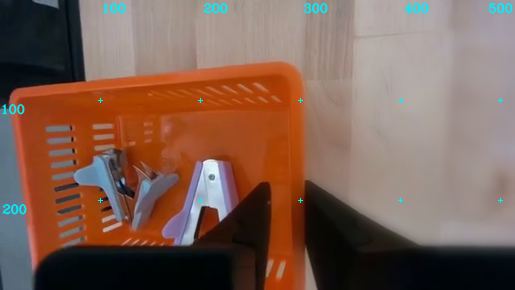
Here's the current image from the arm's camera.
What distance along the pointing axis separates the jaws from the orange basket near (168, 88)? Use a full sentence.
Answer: The axial distance from the jaws to the orange basket near (168, 88) is 1.5 cm.
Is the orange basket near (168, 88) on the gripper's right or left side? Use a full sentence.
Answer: With the gripper as reference, the orange basket near (168, 88) sits to the left.
